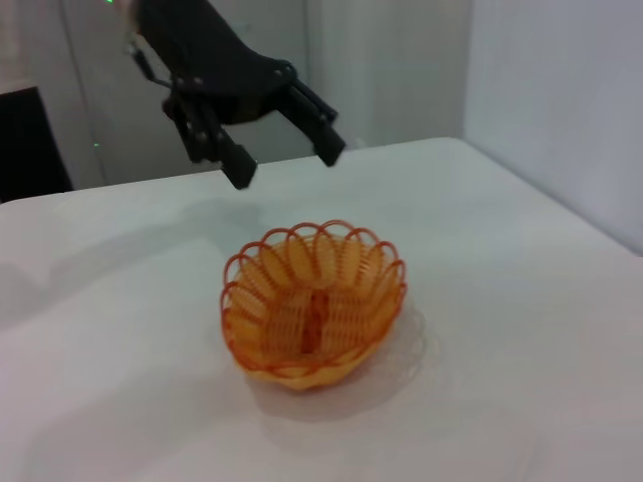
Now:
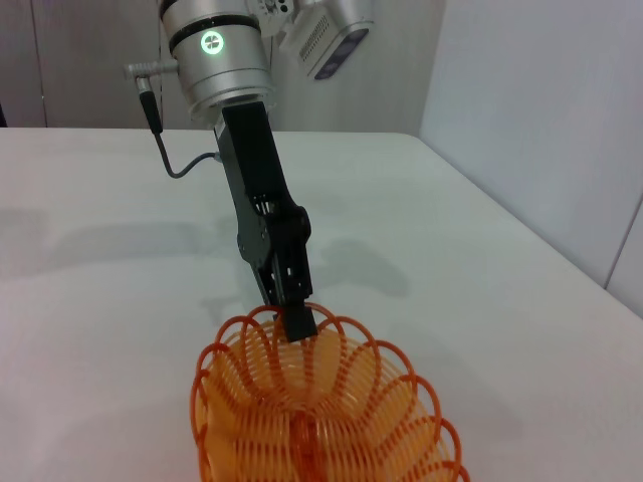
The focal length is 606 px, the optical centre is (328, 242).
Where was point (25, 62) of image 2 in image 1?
[74, 116]
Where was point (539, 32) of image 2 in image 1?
[574, 14]
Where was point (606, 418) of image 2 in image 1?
out of view
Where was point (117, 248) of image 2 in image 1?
[159, 307]
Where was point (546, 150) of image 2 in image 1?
[599, 139]
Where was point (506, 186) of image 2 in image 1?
[561, 181]
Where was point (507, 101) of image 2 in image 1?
[550, 92]
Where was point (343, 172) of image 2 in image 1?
[384, 189]
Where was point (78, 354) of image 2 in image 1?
[124, 431]
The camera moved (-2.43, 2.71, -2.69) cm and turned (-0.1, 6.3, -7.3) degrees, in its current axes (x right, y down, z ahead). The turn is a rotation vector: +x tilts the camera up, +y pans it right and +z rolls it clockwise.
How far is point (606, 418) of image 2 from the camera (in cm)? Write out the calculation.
Match in image 1: out of view, so can't triangulate
Depth by eye ≈ 44.1 cm
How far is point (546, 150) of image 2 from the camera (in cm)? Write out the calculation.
Match in image 1: (599, 139)
Lens distortion: small
Corrected for the turn = (599, 139) rotated by (0.1, -6.3, 7.3) degrees = (533, 172)
Parallax in y = 172 - 150 = 22 px
Pixels from centre = 172 - 242 = -70 px
Depth = (focal length · move down - pixels from centre · move ahead) / parallax = (606 · 2.71 - (-70) · (-2.69)) / 22 = (1642.26 - 188.3) / 22 = 1453.96 / 22 = 66.1 cm
